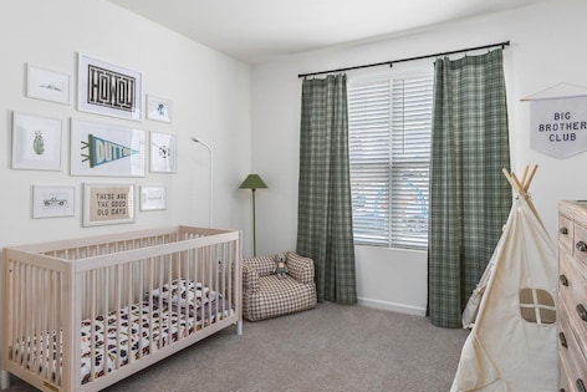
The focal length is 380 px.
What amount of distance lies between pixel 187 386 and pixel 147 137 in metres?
1.88

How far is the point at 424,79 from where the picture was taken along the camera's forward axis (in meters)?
3.25

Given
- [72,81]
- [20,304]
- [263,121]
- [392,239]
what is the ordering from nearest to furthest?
[20,304]
[72,81]
[392,239]
[263,121]

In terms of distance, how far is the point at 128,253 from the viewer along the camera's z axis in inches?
84.6

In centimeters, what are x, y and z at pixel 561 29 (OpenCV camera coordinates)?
(196, -122, 266)

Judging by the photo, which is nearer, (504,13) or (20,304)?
(20,304)

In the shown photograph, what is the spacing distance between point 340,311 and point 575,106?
8.01 ft

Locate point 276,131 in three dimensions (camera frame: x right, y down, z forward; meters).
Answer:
(-0.17, -0.70, 4.03)

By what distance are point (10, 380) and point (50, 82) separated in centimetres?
179

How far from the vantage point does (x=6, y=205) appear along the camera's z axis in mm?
2264

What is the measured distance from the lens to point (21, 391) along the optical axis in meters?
2.19

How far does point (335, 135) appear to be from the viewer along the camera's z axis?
358 cm

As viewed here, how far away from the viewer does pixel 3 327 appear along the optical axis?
2.21m

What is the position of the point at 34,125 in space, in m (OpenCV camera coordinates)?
(-1.58, -0.44, 2.36)

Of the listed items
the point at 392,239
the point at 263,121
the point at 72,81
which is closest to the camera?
the point at 72,81

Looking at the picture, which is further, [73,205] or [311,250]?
[311,250]

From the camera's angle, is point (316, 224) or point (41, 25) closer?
point (41, 25)

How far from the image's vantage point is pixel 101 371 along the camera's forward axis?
6.60ft

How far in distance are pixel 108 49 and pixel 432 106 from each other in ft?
8.49

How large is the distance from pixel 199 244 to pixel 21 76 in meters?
1.47

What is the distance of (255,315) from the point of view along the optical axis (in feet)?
10.4

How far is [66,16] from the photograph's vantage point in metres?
2.51

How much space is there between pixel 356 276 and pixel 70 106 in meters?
2.70
